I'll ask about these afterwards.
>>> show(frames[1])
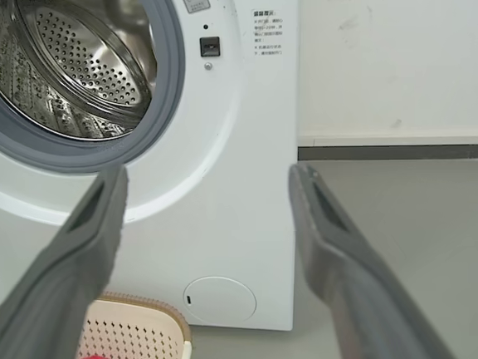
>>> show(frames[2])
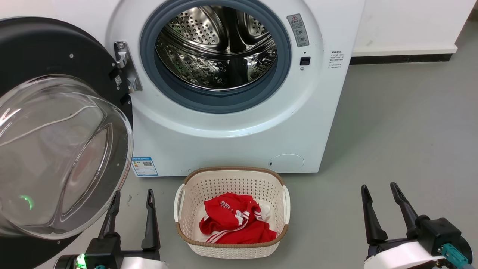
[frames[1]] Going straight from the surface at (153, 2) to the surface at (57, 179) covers 11.4 in.
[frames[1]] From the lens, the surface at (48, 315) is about 2.7 in away.
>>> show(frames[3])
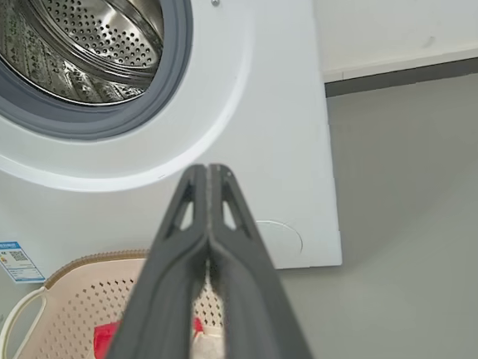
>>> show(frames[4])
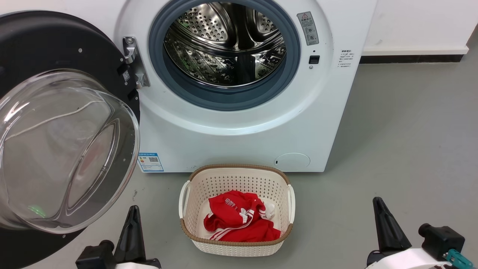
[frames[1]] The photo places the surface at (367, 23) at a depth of 38.3 in.
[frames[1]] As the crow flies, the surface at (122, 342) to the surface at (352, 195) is 25.3 in.
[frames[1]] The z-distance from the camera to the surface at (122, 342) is 24.3 in.
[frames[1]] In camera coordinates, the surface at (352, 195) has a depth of 40.5 in.
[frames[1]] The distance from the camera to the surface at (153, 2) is 16.8 in.
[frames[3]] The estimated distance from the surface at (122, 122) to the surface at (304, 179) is 10.0 in.
